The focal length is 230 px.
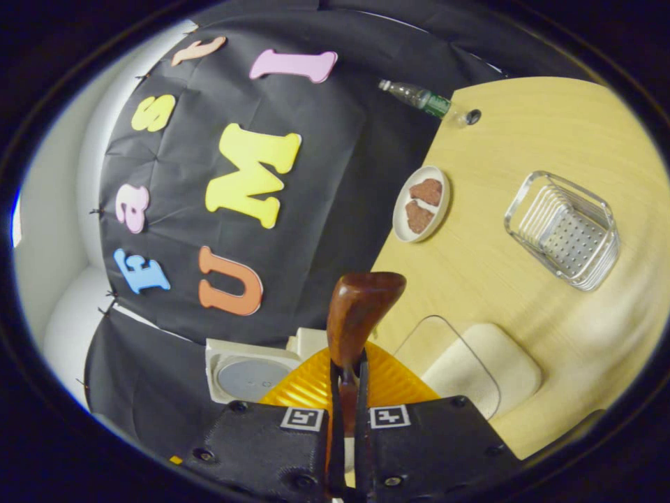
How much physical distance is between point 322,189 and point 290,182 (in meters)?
0.11

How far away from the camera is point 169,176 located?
2.216 ft

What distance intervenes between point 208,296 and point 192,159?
2.155 feet

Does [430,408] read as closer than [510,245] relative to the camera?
Yes

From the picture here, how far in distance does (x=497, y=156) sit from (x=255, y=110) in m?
0.74

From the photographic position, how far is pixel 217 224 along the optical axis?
30.15 inches

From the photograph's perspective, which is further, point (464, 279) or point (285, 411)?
point (464, 279)

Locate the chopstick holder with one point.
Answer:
[563, 230]

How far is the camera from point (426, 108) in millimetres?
371

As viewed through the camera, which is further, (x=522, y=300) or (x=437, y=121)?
(x=437, y=121)

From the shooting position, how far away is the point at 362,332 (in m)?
0.10

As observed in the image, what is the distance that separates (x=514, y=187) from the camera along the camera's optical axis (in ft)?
0.88

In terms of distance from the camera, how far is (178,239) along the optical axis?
77.9cm

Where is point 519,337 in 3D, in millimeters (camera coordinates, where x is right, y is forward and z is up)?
(241, 199, -127)

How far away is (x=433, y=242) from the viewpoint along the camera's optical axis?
18.67 inches

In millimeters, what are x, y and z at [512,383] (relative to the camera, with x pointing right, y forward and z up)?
(214, 159, -182)

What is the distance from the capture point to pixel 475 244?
0.34 meters

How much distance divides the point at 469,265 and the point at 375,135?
53.4cm

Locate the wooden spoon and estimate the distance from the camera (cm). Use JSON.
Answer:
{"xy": [357, 314], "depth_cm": 9.3}
